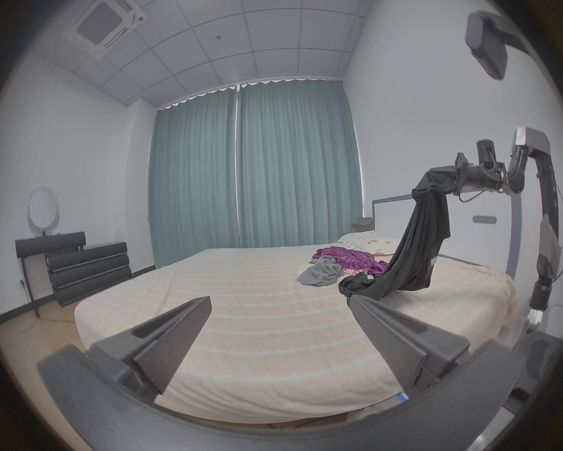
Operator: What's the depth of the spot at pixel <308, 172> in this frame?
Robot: 1.90 m
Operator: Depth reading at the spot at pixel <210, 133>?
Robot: 1.91 m
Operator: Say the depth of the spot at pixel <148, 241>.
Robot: 2.03 m
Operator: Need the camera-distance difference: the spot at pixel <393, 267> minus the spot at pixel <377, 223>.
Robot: -1.13 m
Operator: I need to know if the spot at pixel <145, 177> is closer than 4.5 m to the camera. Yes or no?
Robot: Yes
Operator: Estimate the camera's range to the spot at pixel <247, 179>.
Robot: 1.93 m
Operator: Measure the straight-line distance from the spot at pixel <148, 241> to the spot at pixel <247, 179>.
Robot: 1.96 m
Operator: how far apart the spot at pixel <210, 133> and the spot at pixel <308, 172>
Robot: 1.54 m
